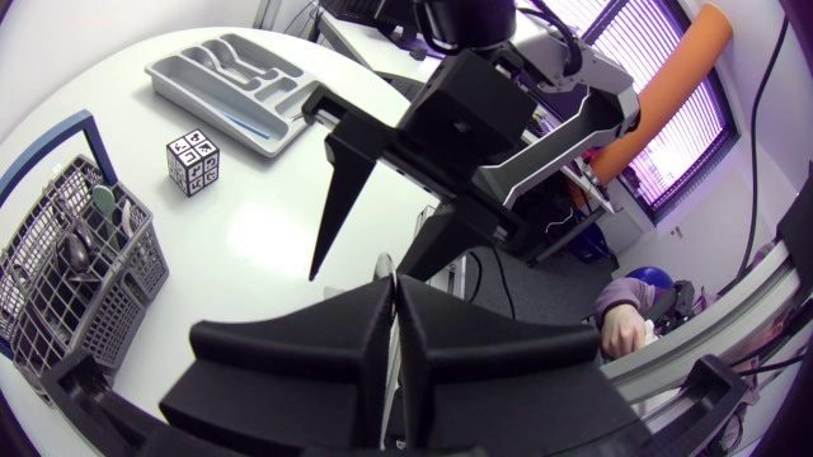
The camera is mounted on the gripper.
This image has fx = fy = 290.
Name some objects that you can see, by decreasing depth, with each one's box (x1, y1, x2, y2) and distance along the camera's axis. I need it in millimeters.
1. gray cutlery tray: [145, 34, 319, 157], 501 mm
2. black and white cube: [166, 129, 220, 197], 308 mm

